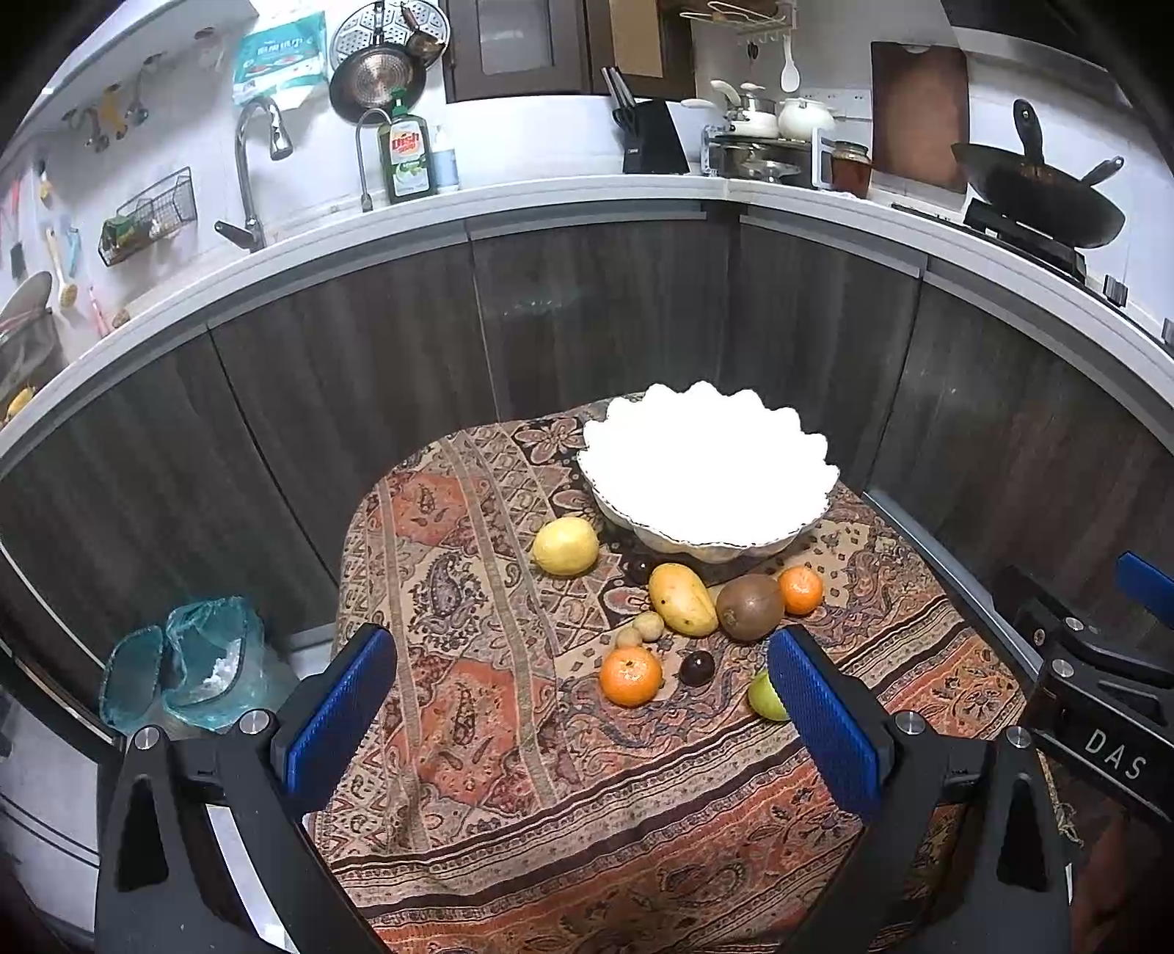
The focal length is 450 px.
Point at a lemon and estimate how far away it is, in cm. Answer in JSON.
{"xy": [566, 547], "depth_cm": 41.2}
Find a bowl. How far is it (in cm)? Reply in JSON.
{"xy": [705, 470], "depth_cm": 53.9}
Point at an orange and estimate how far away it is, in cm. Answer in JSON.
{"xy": [629, 676], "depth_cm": 31.7}
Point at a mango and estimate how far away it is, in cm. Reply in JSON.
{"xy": [683, 599], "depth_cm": 37.1}
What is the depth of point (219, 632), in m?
0.68
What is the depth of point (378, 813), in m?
0.26
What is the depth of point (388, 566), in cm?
44.9
